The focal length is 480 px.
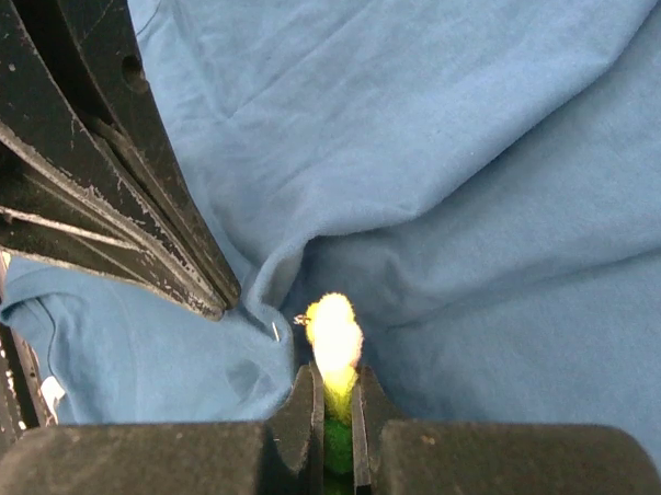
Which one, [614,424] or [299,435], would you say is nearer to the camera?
[299,435]

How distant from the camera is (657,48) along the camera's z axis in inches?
6.78

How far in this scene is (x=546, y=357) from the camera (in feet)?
0.570

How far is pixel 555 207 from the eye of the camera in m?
0.176

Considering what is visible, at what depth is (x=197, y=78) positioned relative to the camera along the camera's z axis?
0.285 meters

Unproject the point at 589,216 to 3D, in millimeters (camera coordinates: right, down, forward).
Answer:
(94, -11, 169)

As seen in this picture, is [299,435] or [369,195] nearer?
[299,435]

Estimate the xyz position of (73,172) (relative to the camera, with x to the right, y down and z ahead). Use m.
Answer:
(-0.064, -0.019, 0.120)

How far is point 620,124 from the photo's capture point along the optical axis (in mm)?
174

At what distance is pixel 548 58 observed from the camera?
19.1cm

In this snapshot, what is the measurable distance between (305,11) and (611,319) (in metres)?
0.213

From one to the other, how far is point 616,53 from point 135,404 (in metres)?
0.288

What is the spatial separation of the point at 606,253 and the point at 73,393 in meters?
0.295

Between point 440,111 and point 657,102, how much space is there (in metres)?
0.081

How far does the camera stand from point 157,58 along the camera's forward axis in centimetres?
30.8

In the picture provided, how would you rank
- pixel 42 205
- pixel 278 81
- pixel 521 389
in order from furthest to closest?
pixel 278 81, pixel 521 389, pixel 42 205

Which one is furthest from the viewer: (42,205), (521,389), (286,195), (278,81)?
(278,81)

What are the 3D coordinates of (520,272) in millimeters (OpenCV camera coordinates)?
(71, 9, 174)

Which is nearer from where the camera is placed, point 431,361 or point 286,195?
point 431,361

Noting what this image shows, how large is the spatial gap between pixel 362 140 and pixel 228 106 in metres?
0.091

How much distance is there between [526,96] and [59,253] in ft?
0.584

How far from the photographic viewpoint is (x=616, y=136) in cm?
17.3

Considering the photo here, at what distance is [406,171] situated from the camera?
0.193m
